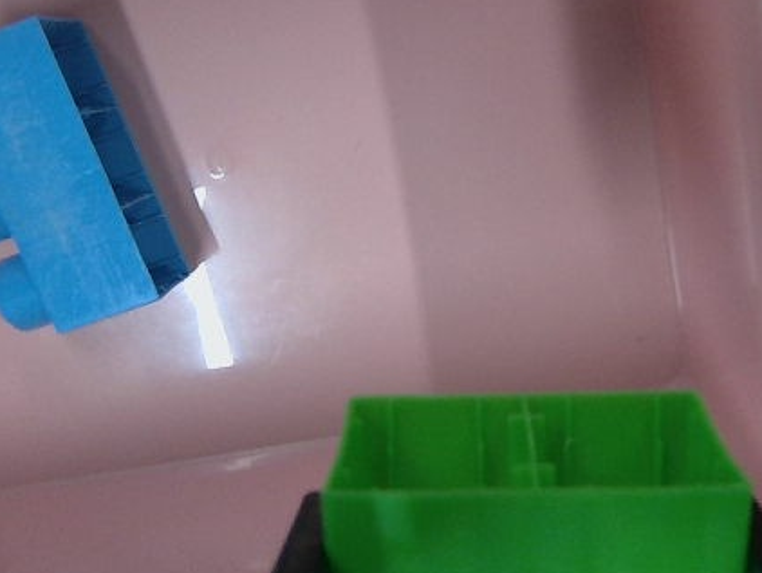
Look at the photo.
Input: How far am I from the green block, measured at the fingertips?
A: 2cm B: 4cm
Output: B
